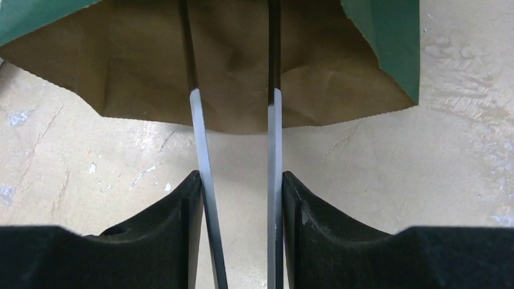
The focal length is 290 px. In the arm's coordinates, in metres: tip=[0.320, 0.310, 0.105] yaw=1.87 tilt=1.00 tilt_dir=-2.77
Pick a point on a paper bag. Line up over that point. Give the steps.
Paper bag: at (91, 35)
Going straight down, the gripper lands at: (256, 176)
Error right in the picture ~ -0.077 m
Error up in the picture ~ 0.073 m
Picture right, in the arm's axes = (cos(yaw), sin(yaw)) = (cos(1.87), sin(1.87)) = (-0.295, 0.956)
Picture up, in the arm's axes = (-sin(yaw), cos(yaw)) = (-0.956, -0.295)
Move = error right * picture right + error up * picture up = -0.077 * (-0.295, 0.956) + 0.073 * (-0.956, -0.295) = (-0.047, -0.095) m
New position = tip + move = (0.320, 0.310) + (-0.047, -0.095) = (0.273, 0.215) m
Distance to move = sqrt((-0.047)**2 + (-0.095)**2) = 0.106 m
Already lined up (within 0.02 m)? 0.106 >= 0.02, so no
